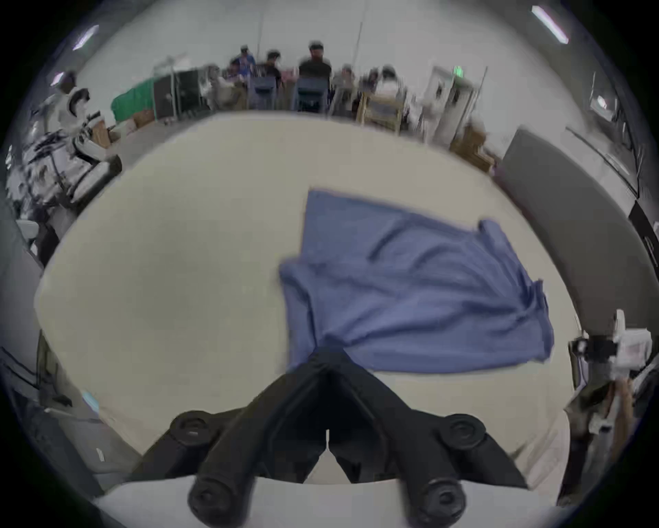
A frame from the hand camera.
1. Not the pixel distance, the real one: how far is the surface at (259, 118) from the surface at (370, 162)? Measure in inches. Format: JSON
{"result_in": 33.4}
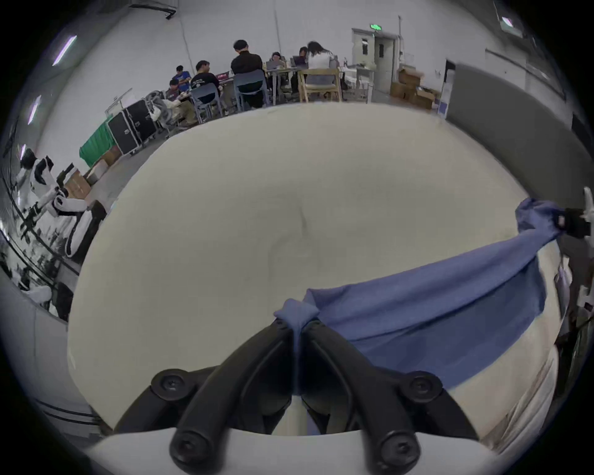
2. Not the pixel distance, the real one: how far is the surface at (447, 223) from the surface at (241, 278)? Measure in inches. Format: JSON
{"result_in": 15.6}
